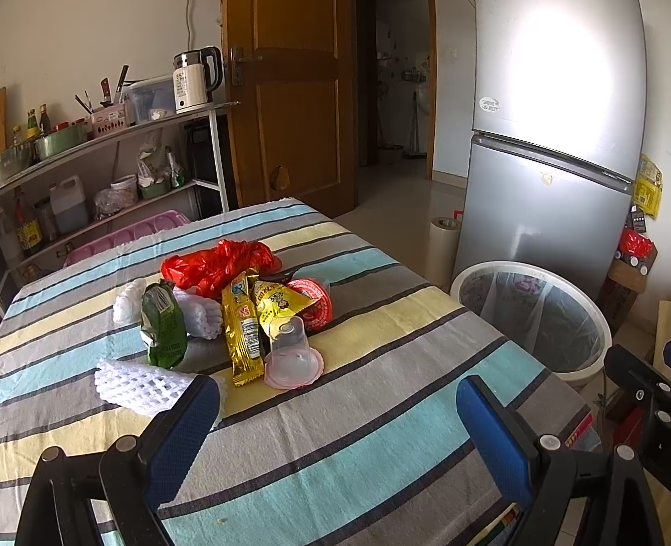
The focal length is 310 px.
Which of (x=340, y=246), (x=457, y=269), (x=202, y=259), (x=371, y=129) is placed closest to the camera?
(x=202, y=259)

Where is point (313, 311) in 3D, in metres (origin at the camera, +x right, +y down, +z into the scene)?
(-0.019, 0.032, 0.257)

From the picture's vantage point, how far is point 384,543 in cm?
11.4

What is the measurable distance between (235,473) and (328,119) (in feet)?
5.458

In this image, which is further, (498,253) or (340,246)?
(498,253)

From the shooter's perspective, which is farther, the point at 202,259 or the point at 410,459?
the point at 202,259

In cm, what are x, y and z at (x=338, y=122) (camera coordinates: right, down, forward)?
(1.4, -84.0, 157.1)

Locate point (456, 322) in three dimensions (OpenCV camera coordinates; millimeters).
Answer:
(111, 45, 266)

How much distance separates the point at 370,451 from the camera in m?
0.166

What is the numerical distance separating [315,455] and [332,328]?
0.121m

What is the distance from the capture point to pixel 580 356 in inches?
13.02

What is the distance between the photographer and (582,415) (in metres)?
0.160

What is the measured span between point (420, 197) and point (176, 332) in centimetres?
221.9

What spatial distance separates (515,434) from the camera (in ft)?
0.224

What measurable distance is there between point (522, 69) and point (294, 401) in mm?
868

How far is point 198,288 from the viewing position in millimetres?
284

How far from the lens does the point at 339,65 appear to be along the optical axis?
1404 millimetres

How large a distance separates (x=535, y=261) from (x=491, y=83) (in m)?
0.509

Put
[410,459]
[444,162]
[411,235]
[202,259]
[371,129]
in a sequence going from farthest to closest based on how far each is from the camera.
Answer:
[371,129] > [444,162] > [411,235] > [202,259] > [410,459]

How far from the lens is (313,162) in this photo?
1560 millimetres

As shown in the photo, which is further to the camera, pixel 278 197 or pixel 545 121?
pixel 278 197

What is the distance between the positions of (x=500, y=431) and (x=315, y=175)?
1641mm

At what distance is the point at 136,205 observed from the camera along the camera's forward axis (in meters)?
1.106
